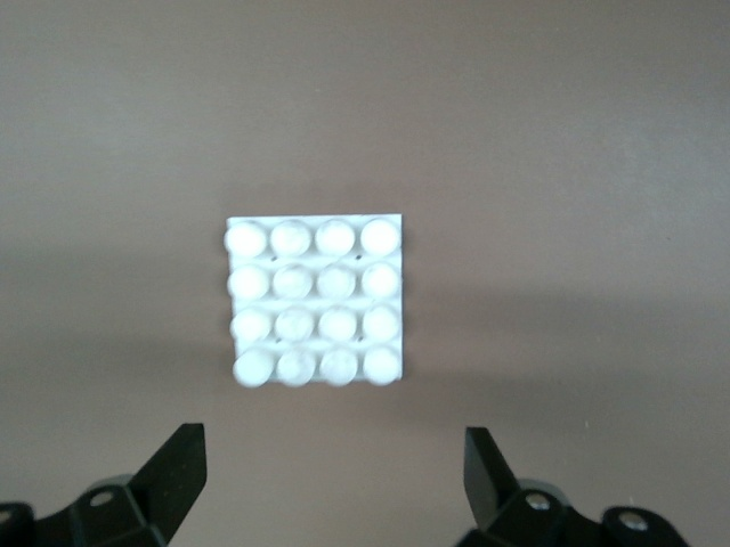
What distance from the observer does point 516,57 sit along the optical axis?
1.031 ft

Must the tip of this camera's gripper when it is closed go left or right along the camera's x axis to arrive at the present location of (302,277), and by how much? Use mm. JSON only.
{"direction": "left", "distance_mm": 36}

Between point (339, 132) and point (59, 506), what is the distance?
382 mm

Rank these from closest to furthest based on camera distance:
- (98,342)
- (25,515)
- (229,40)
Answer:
(25,515), (229,40), (98,342)

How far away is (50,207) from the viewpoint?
1.081 feet

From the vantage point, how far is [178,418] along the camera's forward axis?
35.4 centimetres

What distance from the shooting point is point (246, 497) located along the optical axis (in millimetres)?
364

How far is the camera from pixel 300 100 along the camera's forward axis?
1.046ft

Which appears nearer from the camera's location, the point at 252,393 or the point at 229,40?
the point at 229,40

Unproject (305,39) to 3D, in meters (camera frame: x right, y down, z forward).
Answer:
(-0.045, -0.168, 0.312)

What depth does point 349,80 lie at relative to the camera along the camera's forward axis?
31.7 centimetres

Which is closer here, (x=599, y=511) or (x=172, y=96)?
(x=172, y=96)

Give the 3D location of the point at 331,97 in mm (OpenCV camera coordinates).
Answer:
(-26, -129, 319)

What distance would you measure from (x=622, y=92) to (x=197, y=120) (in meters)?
0.310

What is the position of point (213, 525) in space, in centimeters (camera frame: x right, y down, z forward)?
(-12.9, 21.1, 36.8)

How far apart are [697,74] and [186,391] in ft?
1.483

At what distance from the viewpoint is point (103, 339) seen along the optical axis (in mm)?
344

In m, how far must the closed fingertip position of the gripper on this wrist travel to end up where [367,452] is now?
0.213

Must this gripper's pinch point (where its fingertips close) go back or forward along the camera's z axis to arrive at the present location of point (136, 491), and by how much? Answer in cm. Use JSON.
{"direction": "back", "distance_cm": 5.1}

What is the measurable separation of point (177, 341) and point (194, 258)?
6.8cm

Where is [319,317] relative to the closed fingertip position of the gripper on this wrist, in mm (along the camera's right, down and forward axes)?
(-26, -28, 172)

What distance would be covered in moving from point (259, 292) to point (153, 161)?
0.126 m

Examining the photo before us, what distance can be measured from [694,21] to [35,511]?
634 millimetres

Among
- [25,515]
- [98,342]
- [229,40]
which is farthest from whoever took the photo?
[98,342]

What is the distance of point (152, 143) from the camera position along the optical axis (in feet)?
1.059

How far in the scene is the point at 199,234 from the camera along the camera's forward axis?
0.334 m

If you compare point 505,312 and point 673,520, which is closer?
point 505,312
